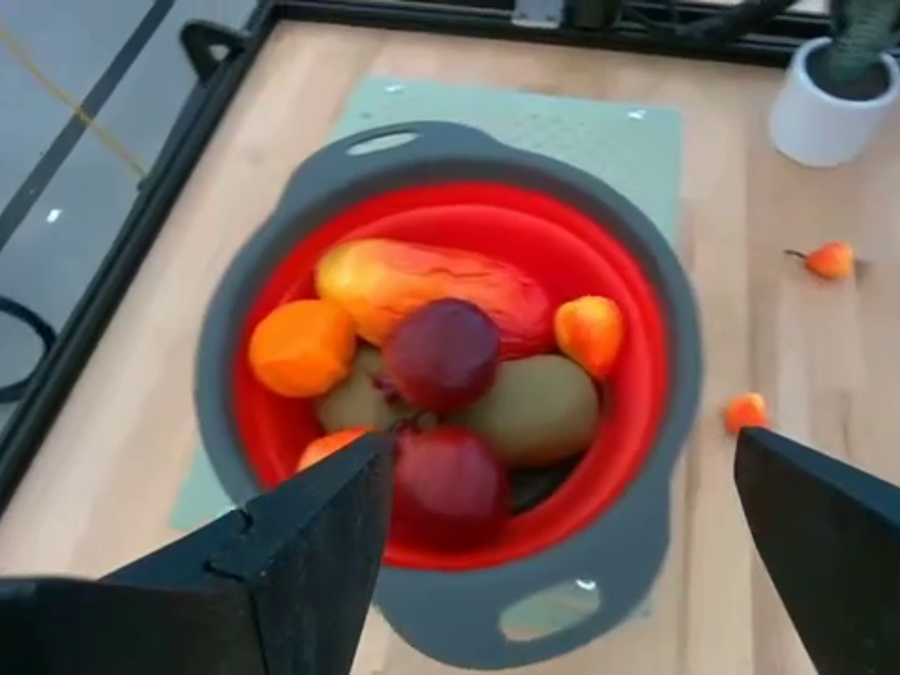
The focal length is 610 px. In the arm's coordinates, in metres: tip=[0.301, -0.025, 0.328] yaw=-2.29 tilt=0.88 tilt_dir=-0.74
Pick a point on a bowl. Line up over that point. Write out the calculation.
Bowl: at (555, 544)
Spot straight below the gripper: (529, 563)
Gap right in the picture ≈ 0.010 m
Gap up in the picture ≈ 0.006 m
Picture right, in the arm's axes = (cos(yaw), sin(yaw)) = (cos(-2.29), sin(-2.29)) = (-0.659, -0.752)
Picture up, in the arm's axes = (-sin(yaw), cos(yaw)) = (0.752, -0.659)
Move = gap right × picture right + gap up × picture up = 0.010 × (-0.659, -0.752) + 0.006 × (0.752, -0.659) = (-0.002, -0.011) m
Target = tip + move = (0.301, -0.025) + (-0.002, -0.011) = (0.299, -0.036) m
Length of the move = √((-0.002)² + (-0.011)²) = 0.011 m
Lined up before the move (within 0.02 m)? 0.011 < 0.02, so yes
